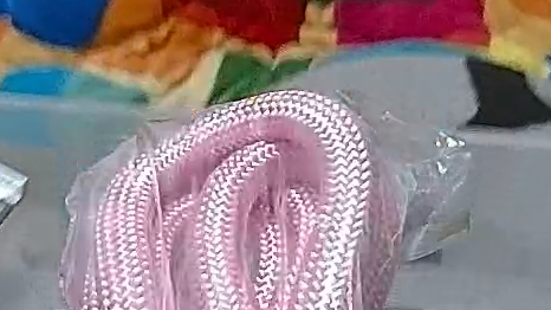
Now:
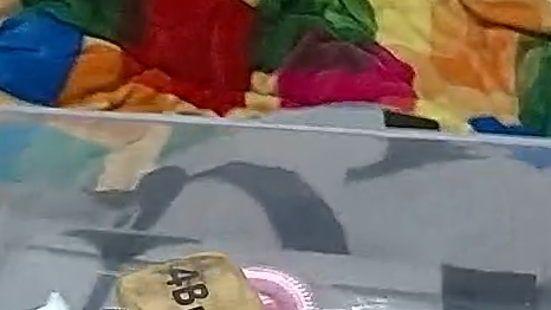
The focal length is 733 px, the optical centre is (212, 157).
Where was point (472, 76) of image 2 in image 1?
[547, 7]
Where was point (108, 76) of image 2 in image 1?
[146, 13]
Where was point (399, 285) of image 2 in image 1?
out of view
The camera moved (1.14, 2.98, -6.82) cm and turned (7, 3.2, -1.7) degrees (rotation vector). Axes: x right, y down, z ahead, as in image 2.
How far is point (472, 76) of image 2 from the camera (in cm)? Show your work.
Match in image 1: (547, 7)
Lens distortion: too large to triangulate
Estimated depth ≈ 71.4 cm
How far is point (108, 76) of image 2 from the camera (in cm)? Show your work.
Match in image 1: (146, 13)
Lens distortion: small
Without the rotation = (146, 13) rotated by (-7, -3.2, 1.7) degrees = (109, 101)
Parallax in y = 101 - 76 = 25 px
Pixels from centre = 101 - 157 = -56 px
Depth = (focal length · move down - pixels from centre · move ahead) / parallax = (733 · 2.98 - (-56) · (-6.82)) / 25 = (2184.34 - 381.92) / 25 = 1802.42 / 25 = 72.1 cm
